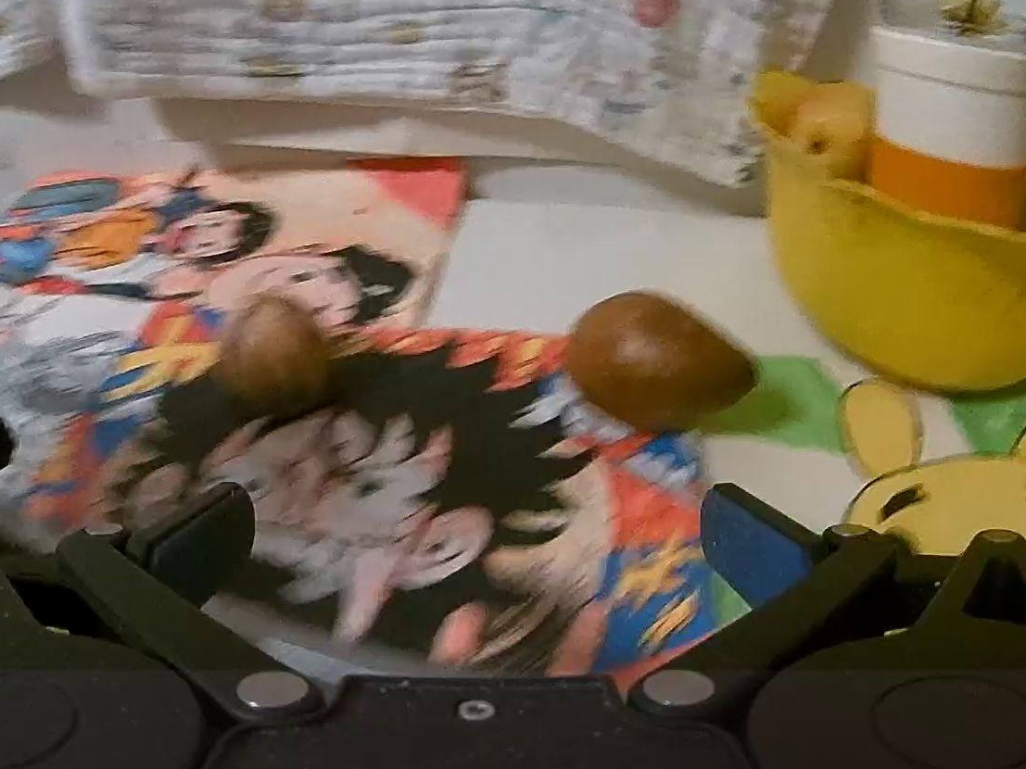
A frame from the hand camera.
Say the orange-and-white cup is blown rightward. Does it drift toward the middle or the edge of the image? the edge
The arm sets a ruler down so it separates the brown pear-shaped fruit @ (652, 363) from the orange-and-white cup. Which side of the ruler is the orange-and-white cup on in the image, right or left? right
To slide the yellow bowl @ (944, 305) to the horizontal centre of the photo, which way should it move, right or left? left
